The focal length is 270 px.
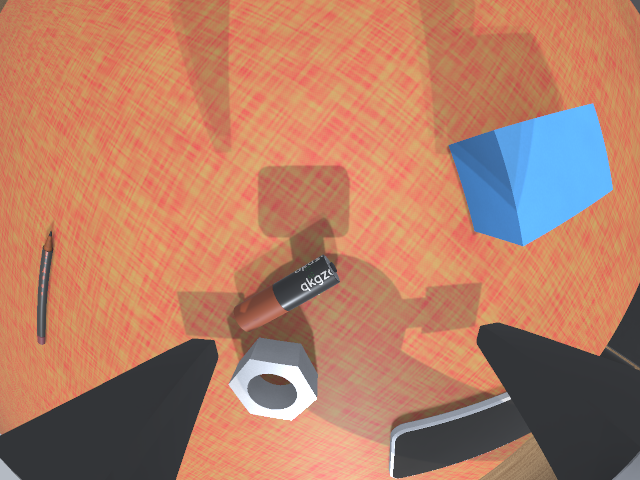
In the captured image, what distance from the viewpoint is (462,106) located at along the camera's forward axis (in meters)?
0.110

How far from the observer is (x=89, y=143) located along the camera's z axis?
0.114 m

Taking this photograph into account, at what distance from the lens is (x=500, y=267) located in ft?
0.408

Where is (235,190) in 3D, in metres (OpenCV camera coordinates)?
(-0.039, -0.023, 0.119)

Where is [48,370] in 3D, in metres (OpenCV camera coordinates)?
(-0.277, 0.133, 0.149)

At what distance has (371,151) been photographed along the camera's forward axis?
0.115 metres

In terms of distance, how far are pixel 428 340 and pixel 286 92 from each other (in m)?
0.145

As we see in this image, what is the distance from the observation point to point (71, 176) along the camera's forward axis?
0.117 metres

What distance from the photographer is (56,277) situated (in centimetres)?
13.0

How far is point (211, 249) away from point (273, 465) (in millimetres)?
172

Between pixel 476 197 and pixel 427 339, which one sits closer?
pixel 476 197

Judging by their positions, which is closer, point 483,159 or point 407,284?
point 483,159

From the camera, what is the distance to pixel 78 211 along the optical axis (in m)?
0.121

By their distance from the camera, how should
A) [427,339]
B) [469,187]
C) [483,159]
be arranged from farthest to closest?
[427,339] > [469,187] > [483,159]

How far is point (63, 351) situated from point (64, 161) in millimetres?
159

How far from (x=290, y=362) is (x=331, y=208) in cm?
7.3

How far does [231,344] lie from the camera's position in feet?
0.437
